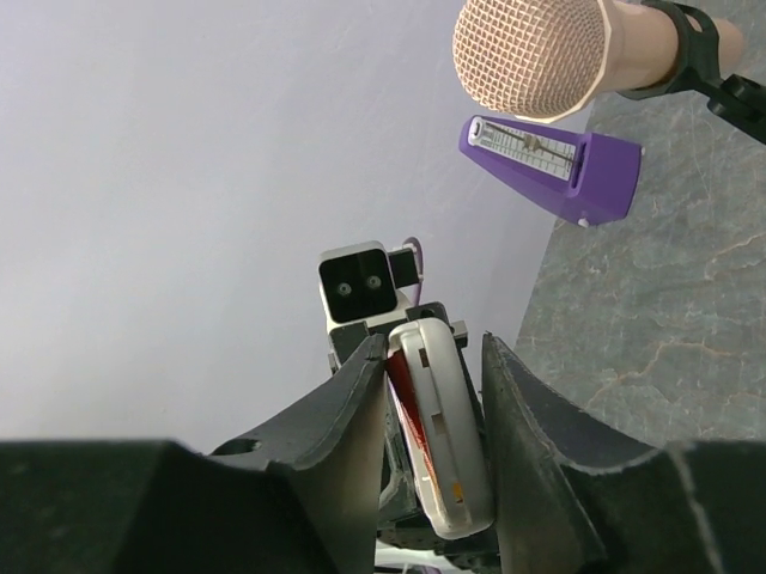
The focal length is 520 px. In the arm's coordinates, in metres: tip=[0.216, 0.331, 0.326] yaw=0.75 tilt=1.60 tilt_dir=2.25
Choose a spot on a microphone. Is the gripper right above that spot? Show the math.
Microphone: pixel (547, 53)
Where the gripper would land: right of the picture
Error right in the picture: about 0.066 m (measured in the arm's xy plane; from this camera angle, the point appears left of the landing spot)
Error up in the picture: about 0.064 m
Picture right, in the arm's axes = (cos(yaw), sin(yaw)) = (cos(0.75), sin(0.75)) = (0.732, 0.682)
Picture up, in the arm's axes = (-sin(yaw), cos(yaw)) = (-0.682, 0.732)
Move = error right * picture right + error up * picture up = 0.066 * (0.732, 0.682) + 0.064 * (-0.682, 0.732) = (0.005, 0.092) m
Target = tip + move = (0.216, 0.331) + (0.005, 0.092) = (0.221, 0.423) m
Distance to move = sqrt(0.005^2 + 0.092^2) = 0.092 m
Lined up (within 0.02 m)? 0.092 >= 0.02, so no
